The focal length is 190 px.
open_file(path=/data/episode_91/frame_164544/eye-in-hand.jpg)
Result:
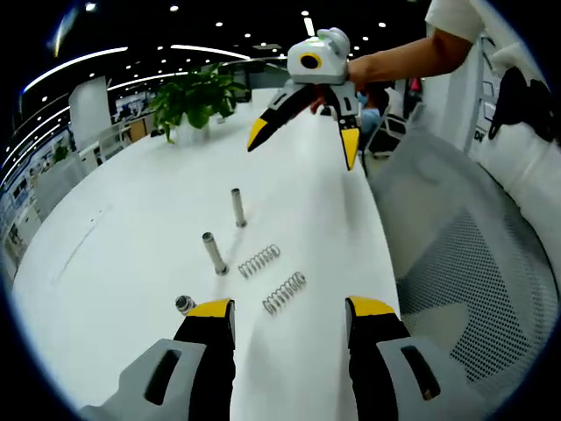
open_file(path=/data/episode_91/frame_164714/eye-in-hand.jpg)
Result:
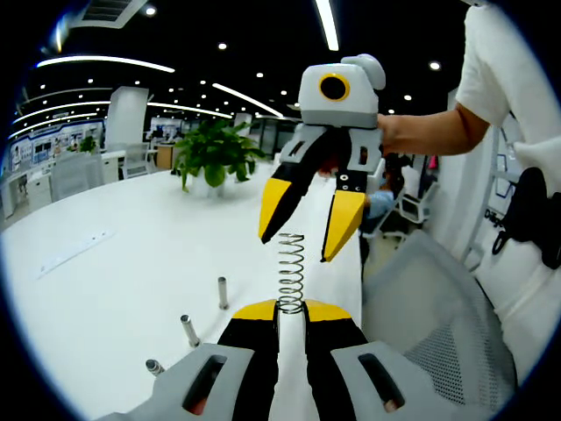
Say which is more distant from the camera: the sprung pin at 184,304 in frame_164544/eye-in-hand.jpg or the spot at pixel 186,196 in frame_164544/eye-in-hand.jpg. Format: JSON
{"value": "spot at pixel 186,196 in frame_164544/eye-in-hand.jpg"}
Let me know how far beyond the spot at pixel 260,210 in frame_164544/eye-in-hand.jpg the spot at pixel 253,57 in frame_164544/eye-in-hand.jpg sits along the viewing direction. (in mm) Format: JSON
{"value_mm": 3761}
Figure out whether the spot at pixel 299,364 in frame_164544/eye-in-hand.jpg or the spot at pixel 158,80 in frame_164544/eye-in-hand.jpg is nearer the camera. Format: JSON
{"value": "spot at pixel 299,364 in frame_164544/eye-in-hand.jpg"}
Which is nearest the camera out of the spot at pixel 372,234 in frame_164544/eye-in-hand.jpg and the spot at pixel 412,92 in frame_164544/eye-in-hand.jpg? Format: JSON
{"value": "spot at pixel 372,234 in frame_164544/eye-in-hand.jpg"}
